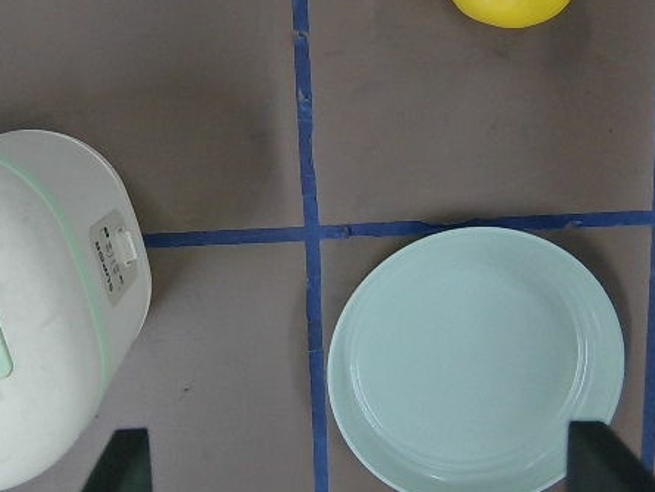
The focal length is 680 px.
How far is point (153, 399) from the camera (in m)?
0.492
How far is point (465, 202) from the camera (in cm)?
47.0
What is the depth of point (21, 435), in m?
0.298
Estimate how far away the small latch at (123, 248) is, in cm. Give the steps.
Actual size ≈ 2.2 cm
Edges: (117, 230), (130, 265)
Size in pixels = √((130 − 117)² + (265 − 230)²) = 37 px
Depth = focal length × actual size ÷ size in pixels = 680 × 2.2 ÷ 37 = 40.4 cm
